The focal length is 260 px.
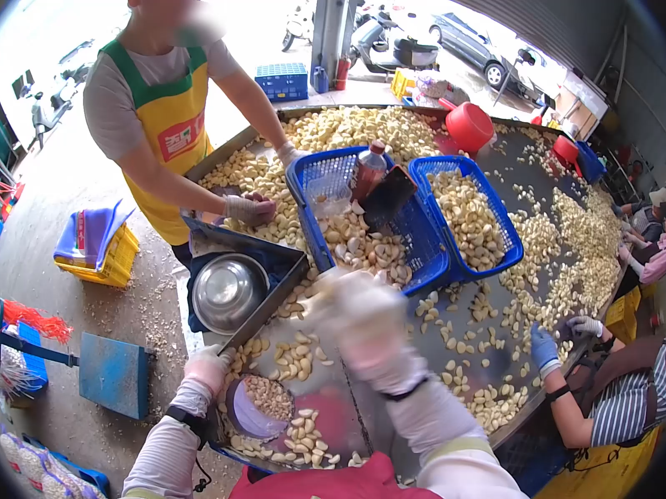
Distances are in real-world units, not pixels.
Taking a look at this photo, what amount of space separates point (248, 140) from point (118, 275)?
3.875 feet

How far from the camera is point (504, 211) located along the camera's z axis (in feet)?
1.802

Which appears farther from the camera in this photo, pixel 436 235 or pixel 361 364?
pixel 436 235

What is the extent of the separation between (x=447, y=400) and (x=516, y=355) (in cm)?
42.9

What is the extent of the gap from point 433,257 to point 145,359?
1479mm

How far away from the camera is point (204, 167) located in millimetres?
692

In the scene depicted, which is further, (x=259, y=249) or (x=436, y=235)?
(x=259, y=249)

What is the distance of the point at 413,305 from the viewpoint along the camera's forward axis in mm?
591

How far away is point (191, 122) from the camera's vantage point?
0.501 metres

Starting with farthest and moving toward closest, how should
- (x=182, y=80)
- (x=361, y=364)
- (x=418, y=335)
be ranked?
(x=418, y=335), (x=182, y=80), (x=361, y=364)

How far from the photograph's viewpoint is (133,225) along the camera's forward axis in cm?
142.5

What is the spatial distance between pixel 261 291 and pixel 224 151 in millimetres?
489

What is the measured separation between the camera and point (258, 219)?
619 millimetres

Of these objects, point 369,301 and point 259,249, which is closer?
point 369,301

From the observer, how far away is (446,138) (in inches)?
38.02

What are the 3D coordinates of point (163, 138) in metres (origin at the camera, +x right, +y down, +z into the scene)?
(-0.395, -0.260, 0.457)

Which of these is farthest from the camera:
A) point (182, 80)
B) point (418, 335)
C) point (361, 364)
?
point (418, 335)

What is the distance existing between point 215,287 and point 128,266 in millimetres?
1286

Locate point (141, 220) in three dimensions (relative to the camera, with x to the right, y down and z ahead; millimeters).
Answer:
(-1395, -206, 1473)

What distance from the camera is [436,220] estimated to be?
19.82 inches

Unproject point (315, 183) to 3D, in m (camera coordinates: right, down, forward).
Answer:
(-0.041, -0.153, 0.578)

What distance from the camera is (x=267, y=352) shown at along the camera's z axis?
0.512m

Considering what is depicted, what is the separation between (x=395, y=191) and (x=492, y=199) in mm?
474
